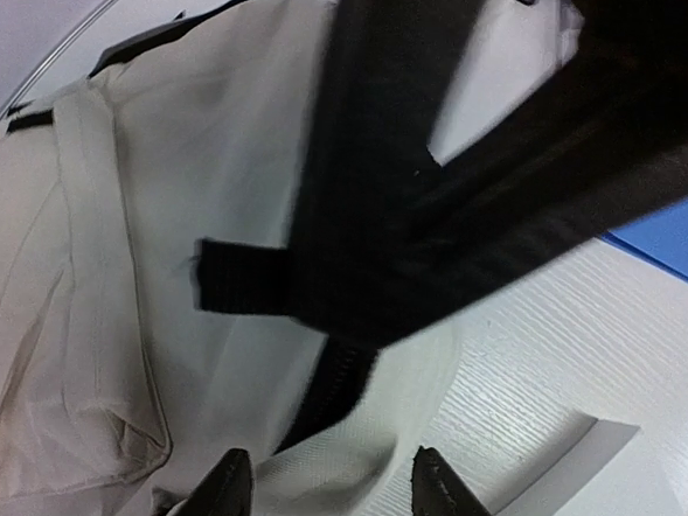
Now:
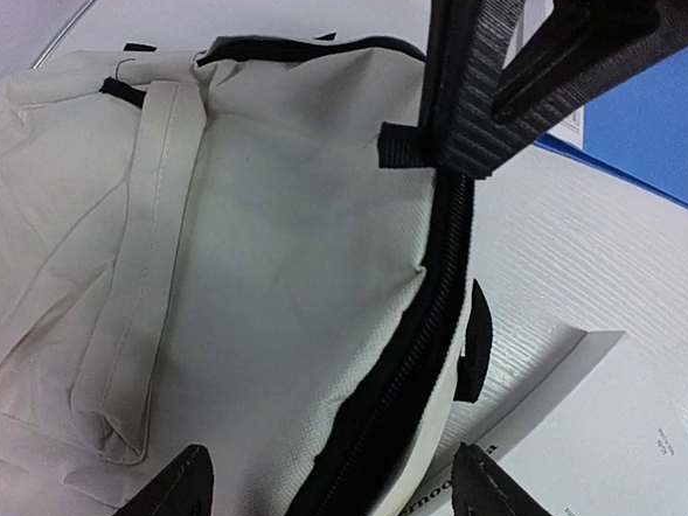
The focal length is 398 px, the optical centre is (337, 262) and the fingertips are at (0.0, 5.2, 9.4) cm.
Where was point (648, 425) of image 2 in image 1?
[651, 514]
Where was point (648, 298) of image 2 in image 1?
[658, 383]
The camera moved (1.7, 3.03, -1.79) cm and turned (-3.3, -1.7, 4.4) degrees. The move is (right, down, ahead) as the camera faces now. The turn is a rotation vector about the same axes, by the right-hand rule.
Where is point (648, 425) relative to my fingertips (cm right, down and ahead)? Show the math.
Match in image 1: (651, 514)
Lens distortion: too large to triangulate
Depth ~ 17.0 cm
Right of the camera ~ 18.3 cm
Down from the camera ~ 9.6 cm
From the fingertips = (right, down, depth) - fingertips = (18.3, 9.6, 17.0) - (0.0, 5.2, 9.4) = (18.3, 4.4, 7.6) cm
Would the fingertips close on that exact spot? no
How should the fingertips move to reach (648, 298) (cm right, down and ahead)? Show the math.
Match in image 1: (658, 383)
Lens distortion: too large to triangulate
Depth ~ 22.4 cm
Right of the camera ~ 22.3 cm
Down from the camera ~ 2.6 cm
From the fingertips = (right, down, depth) - fingertips = (22.3, 2.6, 22.4) - (0.0, 5.2, 9.4) = (22.3, -2.6, 13.0) cm
Would the fingertips close on that exact spot? no
